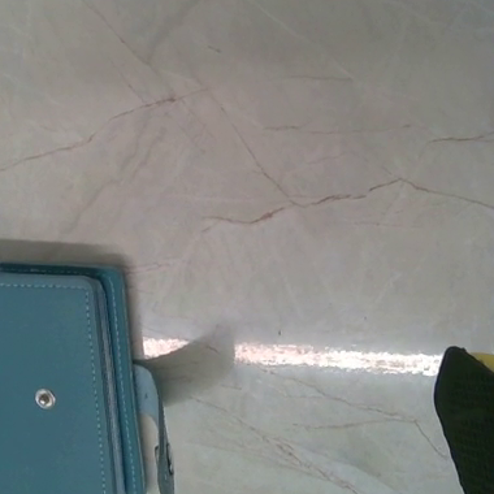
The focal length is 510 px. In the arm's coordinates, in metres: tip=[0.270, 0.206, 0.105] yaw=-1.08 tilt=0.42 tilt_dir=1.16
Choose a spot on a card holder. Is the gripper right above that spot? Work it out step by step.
Card holder: at (38, 390)
Where the gripper would land: (272, 254)
Offset right in the image ~ -0.092 m
Offset up in the image ~ -0.059 m
Image right, in the arm's axes = (cos(yaw), sin(yaw)) = (cos(-1.08), sin(-1.08)) = (0.471, -0.882)
Image up, in the arm's axes = (-sin(yaw), cos(yaw)) = (0.882, 0.471)
Move = offset right * image right + offset up * image up = -0.092 * (0.471, -0.882) + (-0.059) * (0.882, 0.471) = (-0.095, 0.053) m
Goal = tip + move = (0.270, 0.206) + (-0.095, 0.053) = (0.175, 0.259) m
Distance to move = sqrt((-0.095)**2 + 0.053**2) = 0.109 m
Lined up (within 0.02 m)? 0.109 >= 0.02, so no
